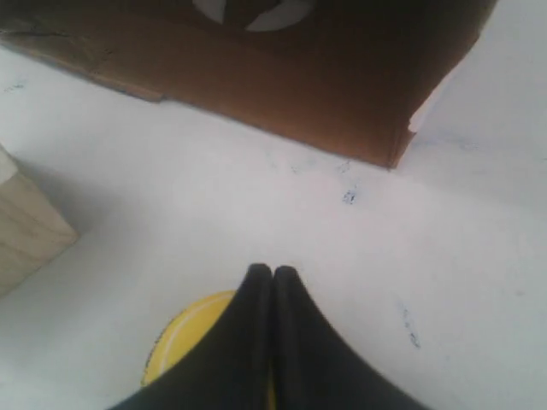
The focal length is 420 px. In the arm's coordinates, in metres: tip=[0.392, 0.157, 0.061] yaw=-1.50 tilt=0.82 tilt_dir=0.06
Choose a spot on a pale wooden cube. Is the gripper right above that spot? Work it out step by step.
Pale wooden cube: at (35, 234)
Spot straight below the gripper: (264, 330)
Gap right in the image ≈ -0.088 m
Gap up in the image ≈ 0.029 m
Image right, in the arm's axes = (cos(yaw), sin(yaw)) = (cos(-1.50), sin(-1.50)) = (0.071, -0.997)
Image up, in the arm's axes = (-sin(yaw), cos(yaw)) = (0.997, 0.071)
Move = gap right × image right + gap up × image up = -0.088 × (0.071, -0.997) + 0.029 × (0.997, 0.071) = (0.023, 0.090) m
New position = tip + move = (0.392, 0.157) + (0.023, 0.090) = (0.415, 0.247) m
Distance to move = √(0.023² + 0.090²) = 0.093 m
Lined up (within 0.02 m)? 0.093 ≥ 0.02, so no
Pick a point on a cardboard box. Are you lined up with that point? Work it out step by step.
Cardboard box: at (337, 81)
Spot straight below the gripper: (264, 330)
Gap right in the image ≈ 0.038 m
Gap up in the image ≈ 0.134 m
Image right, in the arm's axes = (cos(yaw), sin(yaw)) = (cos(-1.50), sin(-1.50)) = (0.071, -0.997)
Image up, in the arm's axes = (-sin(yaw), cos(yaw)) = (0.997, 0.071)
Move = gap right × image right + gap up × image up = 0.038 × (0.071, -0.997) + 0.134 × (0.997, 0.071) = (0.136, -0.028) m
New position = tip + move = (0.392, 0.157) + (0.136, -0.028) = (0.528, 0.129) m
Distance to move = √(0.136² + (-0.028)²) = 0.139 m
Lined up (within 0.02 m)? 0.139 ≥ 0.02, so no
